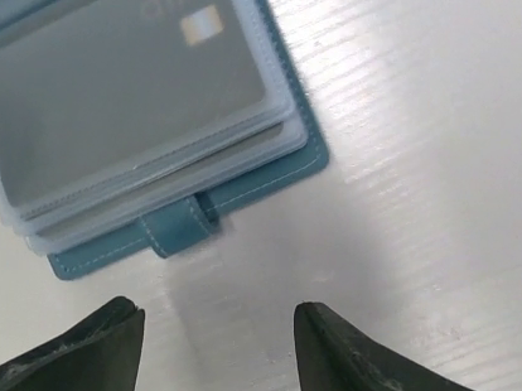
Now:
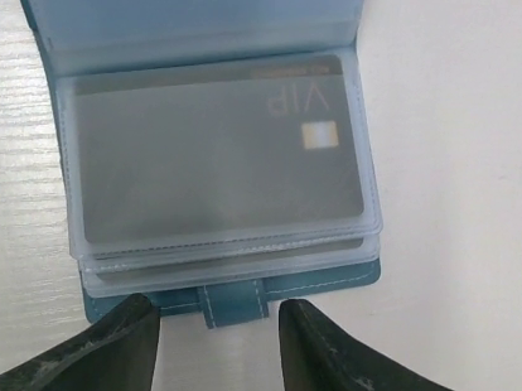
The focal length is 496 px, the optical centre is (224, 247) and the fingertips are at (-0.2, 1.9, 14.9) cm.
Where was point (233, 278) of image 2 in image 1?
[165, 201]
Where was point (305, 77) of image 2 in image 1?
out of view
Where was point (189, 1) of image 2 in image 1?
out of view
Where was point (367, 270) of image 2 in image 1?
[312, 156]
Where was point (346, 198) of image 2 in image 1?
[244, 85]
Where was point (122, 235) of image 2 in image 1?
[43, 188]
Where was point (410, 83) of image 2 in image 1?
out of view
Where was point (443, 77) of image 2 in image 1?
out of view
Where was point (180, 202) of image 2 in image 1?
[84, 138]
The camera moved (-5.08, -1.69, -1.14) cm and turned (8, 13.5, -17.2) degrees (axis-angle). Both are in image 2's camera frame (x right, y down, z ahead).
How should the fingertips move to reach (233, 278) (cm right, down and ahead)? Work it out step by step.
Same point in image 1: (165, 201)
Lens distortion: small
Without the rotation = (165, 201) rotated by (-8, -13.5, 17.2) degrees = (50, 235)
Parallax in x = 50 - 233 = -183 px
Pixels from centre = 50 - 224 = -174 px
Depth = (focal length * move right - pixels from centre * move ahead) / parallax = (496 * (-5.08) - (-174) * (-1.14)) / (-183) = (-2519.68 - 198.36) / (-183) = -2718.04 / (-183) = 14.9 cm
Right of the camera = (x - centre x) * depth / focal length = (233 - 224) * 14.9 / 496 = 0.3 cm
Down from the camera = (y - centre y) * depth / focal length = (278 - 247) * 14.9 / 496 = 0.9 cm
From the fingertips = (right, down, depth) - fingertips = (0.3, 0.9, 14.9) - (-0.2, 1.9, 14.9) = (0.5, -1.0, 0.0) cm
Between the fingers? maybe
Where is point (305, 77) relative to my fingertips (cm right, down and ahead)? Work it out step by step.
Same point in image 1: out of view, so can't triangulate
Depth by eye ≈ 15.2 cm
Right of the camera = (x - centre x) * depth / focal length = (305 - 224) * 15.2 / 496 = 2.5 cm
Down from the camera = (y - centre y) * depth / focal length = (77 - 247) * 15.2 / 496 = -5.2 cm
From the fingertips = (right, down, depth) - fingertips = (2.5, -5.2, 15.2) - (-0.2, 1.9, 14.9) = (2.7, -7.1, 0.3) cm
Between the fingers? no
